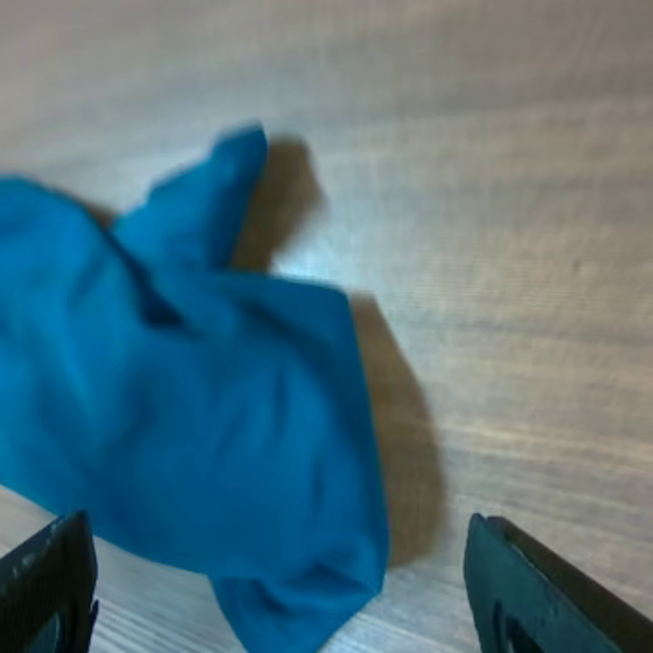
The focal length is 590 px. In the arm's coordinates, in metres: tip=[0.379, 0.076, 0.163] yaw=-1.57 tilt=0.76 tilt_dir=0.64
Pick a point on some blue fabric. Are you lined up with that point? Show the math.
Blue fabric: pixel (136, 378)
Going straight down, the gripper lands at: (501, 468)
Gap right in the picture ≈ -0.161 m
Gap up in the picture ≈ 0.038 m
Picture right, in the arm's axes = (cos(yaw), sin(yaw)) = (cos(-1.57), sin(-1.57)) = (0.001, -1.000)
Picture up, in the arm's axes = (-sin(yaw), cos(yaw)) = (1.000, 0.001)
Move = gap right · picture right + gap up · picture up = -0.161 · (0.001, -1.000) + 0.038 · (1.000, 0.001) = (0.038, 0.161) m
Target = tip + move = (0.379, 0.076) + (0.038, 0.161) = (0.417, 0.237) m
Distance to move = √(0.038² + 0.161²) = 0.165 m
Lined up (within 0.02 m)? 0.165 ≥ 0.02, so no
